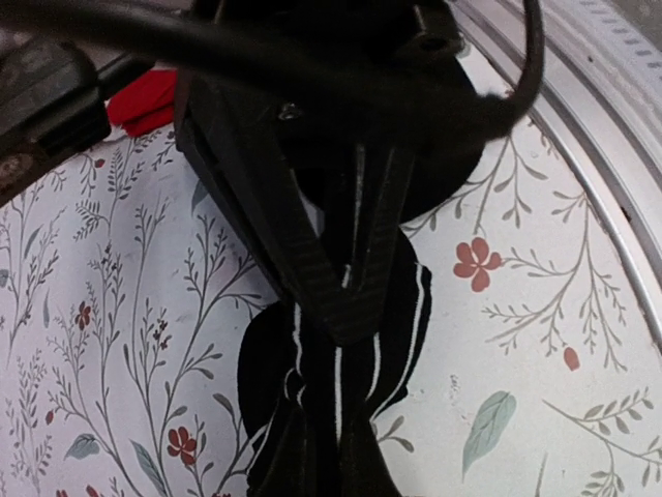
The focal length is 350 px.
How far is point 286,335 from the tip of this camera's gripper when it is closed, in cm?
3.0

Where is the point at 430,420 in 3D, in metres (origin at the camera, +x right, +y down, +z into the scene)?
(0.033, 0.057, 0.101)

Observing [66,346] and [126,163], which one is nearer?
[66,346]

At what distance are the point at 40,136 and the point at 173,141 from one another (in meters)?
0.125

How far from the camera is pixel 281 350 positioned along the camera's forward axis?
4.48 inches

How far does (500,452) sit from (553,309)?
52 millimetres

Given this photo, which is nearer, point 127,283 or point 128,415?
point 128,415

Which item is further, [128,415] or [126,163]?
[126,163]

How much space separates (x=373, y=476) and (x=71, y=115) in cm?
10.0

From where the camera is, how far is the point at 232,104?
6.9cm

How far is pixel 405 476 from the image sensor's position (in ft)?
0.312

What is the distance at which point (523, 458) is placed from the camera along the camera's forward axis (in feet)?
0.288

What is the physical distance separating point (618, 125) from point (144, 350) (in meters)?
0.240

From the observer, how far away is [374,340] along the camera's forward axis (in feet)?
0.322

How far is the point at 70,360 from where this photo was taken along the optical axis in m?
0.141

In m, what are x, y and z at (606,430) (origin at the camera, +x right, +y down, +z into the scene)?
(0.095, 0.064, 0.082)

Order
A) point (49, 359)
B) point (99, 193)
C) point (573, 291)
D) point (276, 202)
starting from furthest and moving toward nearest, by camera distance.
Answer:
point (99, 193) > point (49, 359) > point (573, 291) > point (276, 202)

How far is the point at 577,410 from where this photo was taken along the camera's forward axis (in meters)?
0.089

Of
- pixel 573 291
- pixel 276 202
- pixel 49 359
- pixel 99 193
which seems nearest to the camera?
pixel 276 202

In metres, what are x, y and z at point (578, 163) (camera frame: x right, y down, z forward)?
(0.106, -0.034, 0.121)

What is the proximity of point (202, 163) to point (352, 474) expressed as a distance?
9.0 cm

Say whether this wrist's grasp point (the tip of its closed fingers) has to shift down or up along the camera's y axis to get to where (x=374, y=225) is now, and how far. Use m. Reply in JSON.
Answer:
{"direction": "up", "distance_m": 0.057}

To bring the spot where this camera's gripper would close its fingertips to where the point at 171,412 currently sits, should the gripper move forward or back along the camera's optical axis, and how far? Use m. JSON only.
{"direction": "forward", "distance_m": 0.027}

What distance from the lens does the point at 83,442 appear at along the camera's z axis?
0.122 metres

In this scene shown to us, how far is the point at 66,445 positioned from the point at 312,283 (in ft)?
0.531

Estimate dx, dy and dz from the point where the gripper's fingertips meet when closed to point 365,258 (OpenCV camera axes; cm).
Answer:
(1.0, -4.8, 0.1)

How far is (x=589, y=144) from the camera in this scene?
123mm
